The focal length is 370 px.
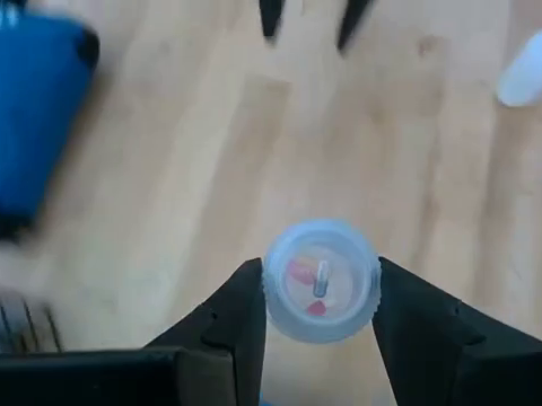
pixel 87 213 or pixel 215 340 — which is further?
pixel 87 213

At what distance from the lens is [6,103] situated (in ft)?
1.05

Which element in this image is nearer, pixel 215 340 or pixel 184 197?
pixel 215 340

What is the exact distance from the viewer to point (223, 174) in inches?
13.67

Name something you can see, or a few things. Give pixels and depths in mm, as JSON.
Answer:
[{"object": "small white round disc", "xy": [322, 281], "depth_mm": 95}]

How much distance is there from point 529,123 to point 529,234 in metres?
0.10

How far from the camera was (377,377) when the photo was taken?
0.28 meters

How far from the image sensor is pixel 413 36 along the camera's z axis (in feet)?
1.19

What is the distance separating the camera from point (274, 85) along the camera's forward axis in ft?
1.21

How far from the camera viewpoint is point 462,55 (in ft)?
1.14

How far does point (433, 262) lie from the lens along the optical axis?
29.6 cm

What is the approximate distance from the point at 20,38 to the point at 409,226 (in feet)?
1.25

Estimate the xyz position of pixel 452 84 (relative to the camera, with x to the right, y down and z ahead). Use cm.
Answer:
(17.3, -11.4, 34.2)

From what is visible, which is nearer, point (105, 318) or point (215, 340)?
point (215, 340)

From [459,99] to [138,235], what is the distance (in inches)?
12.77

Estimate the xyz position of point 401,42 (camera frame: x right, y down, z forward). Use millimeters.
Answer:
(131, -162, 363)

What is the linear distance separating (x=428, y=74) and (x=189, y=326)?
1.177 feet

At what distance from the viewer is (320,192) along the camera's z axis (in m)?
0.33
